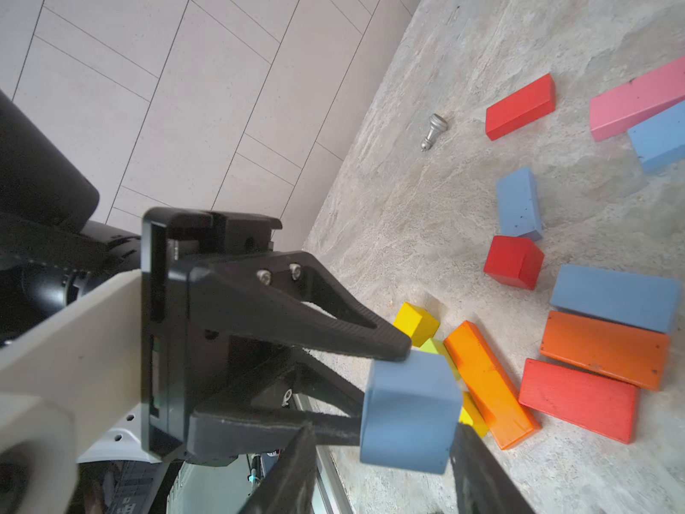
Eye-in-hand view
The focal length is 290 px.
### Project the fingertip-to-pink brick at (643, 97) vector onto the approach axis: how long is it? Use cm. Tell me briefly.
Still 16.6cm.

### Distance of the blue cube at (412, 404) from the lens? Use cm. Tell me briefly.
Approximately 9.4cm.

### Would moving the gripper 8cm in its pointing direction leave it still before the red cube at (515, 255)? (yes/no)
yes

### Operator check: the pink brick at (643, 97) left or right of TCP? Tell me briefly.
Right.

